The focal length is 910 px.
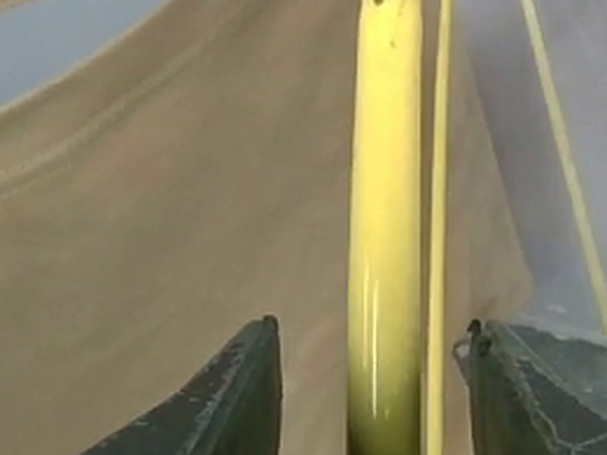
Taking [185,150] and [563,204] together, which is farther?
[563,204]

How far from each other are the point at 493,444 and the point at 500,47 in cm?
38.3

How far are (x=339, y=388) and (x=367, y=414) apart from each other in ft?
0.999

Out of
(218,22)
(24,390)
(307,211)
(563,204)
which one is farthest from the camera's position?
(563,204)

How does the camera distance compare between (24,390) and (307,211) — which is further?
(307,211)

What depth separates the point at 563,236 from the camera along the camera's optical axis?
0.563m

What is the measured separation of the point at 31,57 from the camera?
68.7 cm

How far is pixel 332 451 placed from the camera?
0.459 meters

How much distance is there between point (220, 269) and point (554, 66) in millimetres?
214

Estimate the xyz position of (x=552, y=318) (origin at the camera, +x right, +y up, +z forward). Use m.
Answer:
(0.177, -0.065, 0.633)

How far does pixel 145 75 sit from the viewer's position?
29.4 centimetres

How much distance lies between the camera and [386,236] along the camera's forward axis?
14.2 centimetres

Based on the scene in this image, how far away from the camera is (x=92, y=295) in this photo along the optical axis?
330 mm

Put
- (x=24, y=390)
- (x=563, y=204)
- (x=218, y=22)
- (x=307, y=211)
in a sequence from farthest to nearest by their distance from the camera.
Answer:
(x=563, y=204)
(x=307, y=211)
(x=24, y=390)
(x=218, y=22)

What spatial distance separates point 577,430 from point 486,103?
0.422 meters

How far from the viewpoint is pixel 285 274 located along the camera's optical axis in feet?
1.268

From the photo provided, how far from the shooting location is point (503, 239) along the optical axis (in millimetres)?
460

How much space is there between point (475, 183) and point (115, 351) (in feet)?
0.605

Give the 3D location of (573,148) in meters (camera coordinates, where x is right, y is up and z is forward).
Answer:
(0.152, 0.044, 0.501)

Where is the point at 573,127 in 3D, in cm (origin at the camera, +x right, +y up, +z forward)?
(14.8, 5.5, 49.0)

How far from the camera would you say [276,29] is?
31.8 cm

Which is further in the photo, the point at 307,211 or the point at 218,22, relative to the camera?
the point at 307,211

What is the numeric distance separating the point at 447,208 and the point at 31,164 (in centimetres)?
20.5
